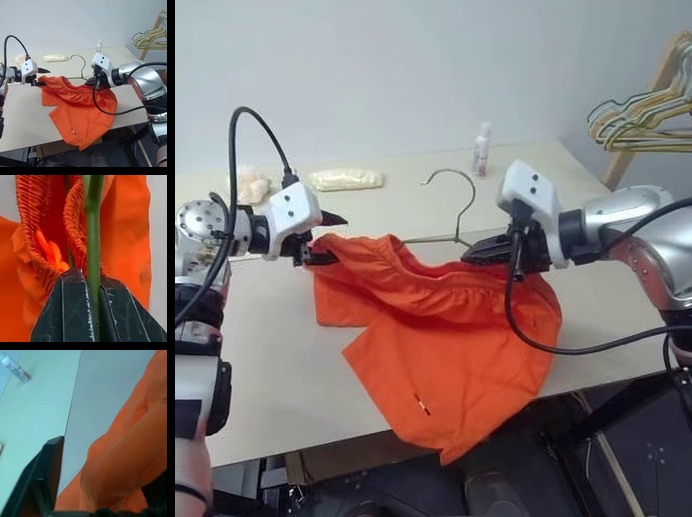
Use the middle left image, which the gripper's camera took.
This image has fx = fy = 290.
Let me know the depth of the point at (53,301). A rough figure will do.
The depth of the point at (53,301) is 7 centimeters.
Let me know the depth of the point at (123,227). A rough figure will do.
The depth of the point at (123,227) is 30 centimeters.
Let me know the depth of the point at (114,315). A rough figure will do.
The depth of the point at (114,315) is 7 centimeters.
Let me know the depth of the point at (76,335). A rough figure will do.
The depth of the point at (76,335) is 6 centimeters.
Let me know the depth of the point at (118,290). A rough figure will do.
The depth of the point at (118,290) is 8 centimeters.
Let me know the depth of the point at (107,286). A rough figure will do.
The depth of the point at (107,286) is 8 centimeters.
